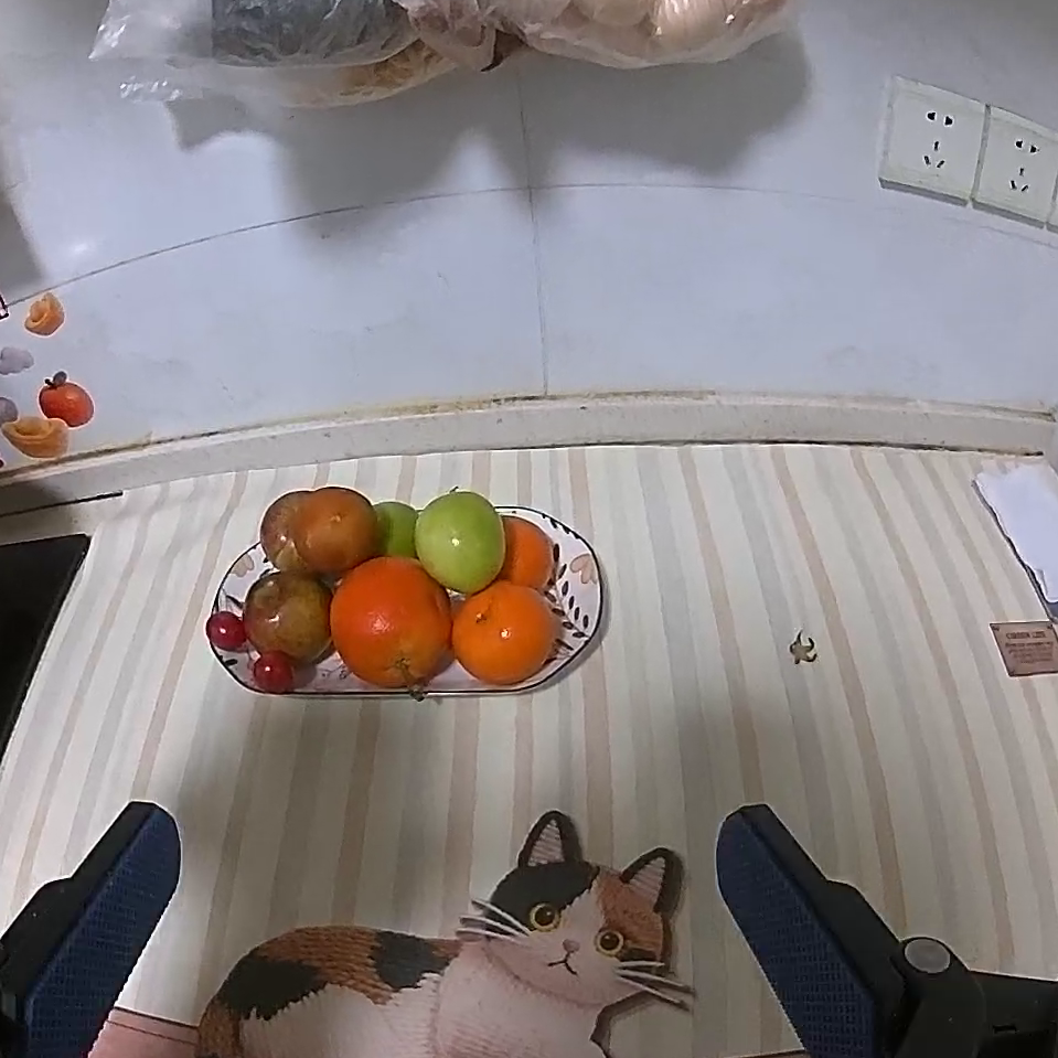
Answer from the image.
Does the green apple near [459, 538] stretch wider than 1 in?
yes

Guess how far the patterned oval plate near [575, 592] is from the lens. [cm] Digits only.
45.9

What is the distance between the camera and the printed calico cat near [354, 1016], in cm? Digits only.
32.9

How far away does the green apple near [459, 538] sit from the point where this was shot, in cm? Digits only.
39.7

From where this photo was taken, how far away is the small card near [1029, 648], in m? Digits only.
0.386

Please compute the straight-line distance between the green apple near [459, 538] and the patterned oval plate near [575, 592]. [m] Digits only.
0.105

